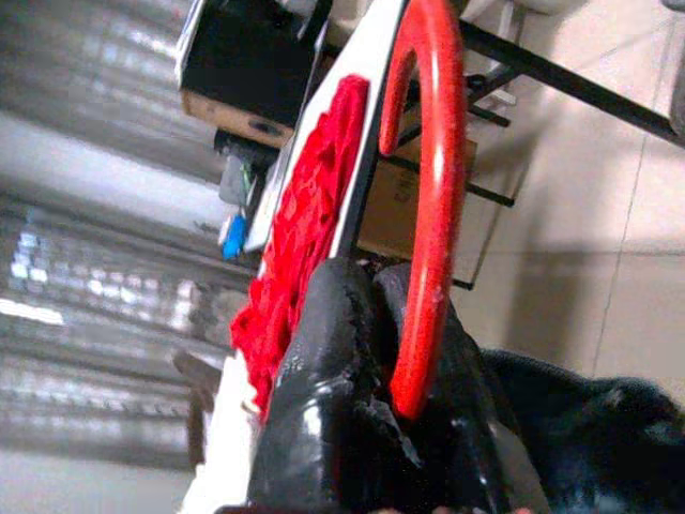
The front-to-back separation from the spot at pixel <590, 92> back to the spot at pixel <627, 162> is 11 in.
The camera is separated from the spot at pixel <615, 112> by 28 in.
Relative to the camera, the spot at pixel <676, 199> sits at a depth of 33 in.
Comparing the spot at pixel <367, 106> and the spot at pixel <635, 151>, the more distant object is the spot at pixel <635, 151>.
